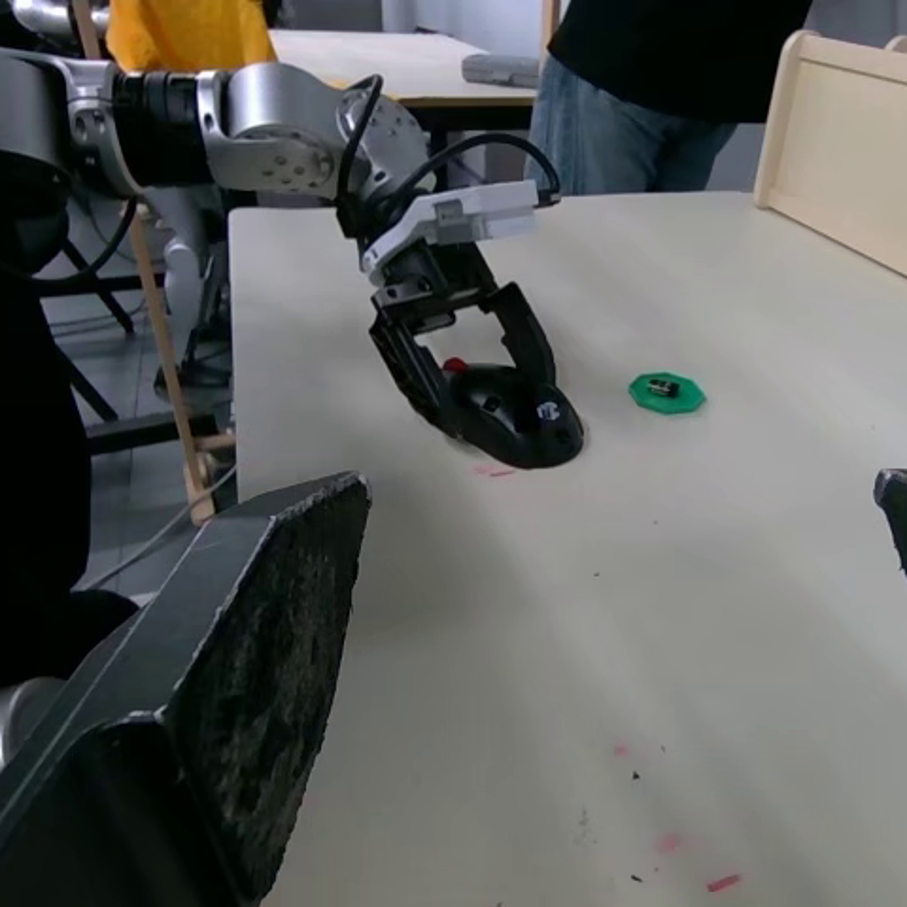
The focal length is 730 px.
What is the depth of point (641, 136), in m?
1.077
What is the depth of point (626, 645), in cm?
29.3
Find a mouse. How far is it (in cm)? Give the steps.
Pixel: (513, 416)
Opposite edges: (460, 416), (577, 416)
Size in pixels = 577 - 460 = 117 px
Physical size ~ 6.6 cm
Depth = focal length * physical size / size in pixels = 730 * 6.6 / 117 = 41.2 cm
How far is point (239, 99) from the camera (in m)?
0.378
